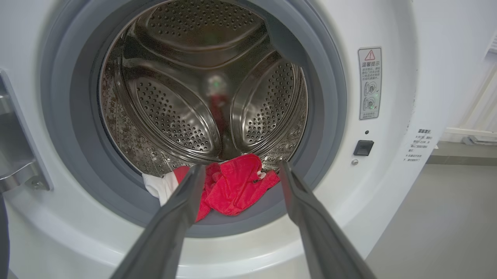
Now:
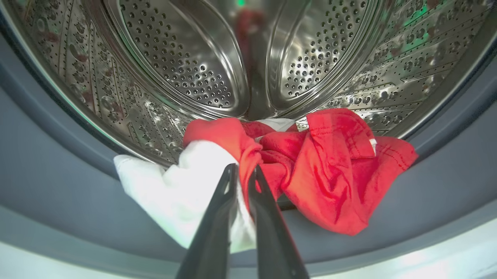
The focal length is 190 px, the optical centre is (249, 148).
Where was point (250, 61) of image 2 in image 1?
[223, 121]
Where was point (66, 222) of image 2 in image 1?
[120, 199]
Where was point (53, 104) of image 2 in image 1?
[115, 151]
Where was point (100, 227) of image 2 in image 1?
[131, 204]
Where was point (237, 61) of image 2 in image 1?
[211, 121]
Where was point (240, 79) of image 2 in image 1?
[214, 133]
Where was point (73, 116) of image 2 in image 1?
[121, 157]
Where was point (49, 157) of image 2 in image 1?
[114, 173]
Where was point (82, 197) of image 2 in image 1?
[125, 191]
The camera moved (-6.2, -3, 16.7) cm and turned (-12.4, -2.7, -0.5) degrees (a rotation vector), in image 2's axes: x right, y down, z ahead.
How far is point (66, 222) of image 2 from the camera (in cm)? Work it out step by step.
In image 1: (120, 199)
Lens distortion: too large to triangulate
Depth ≈ 9.9 cm
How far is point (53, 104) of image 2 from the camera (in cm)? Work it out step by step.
In image 1: (115, 151)
Lens distortion: too large to triangulate
Depth ≈ 11.7 cm
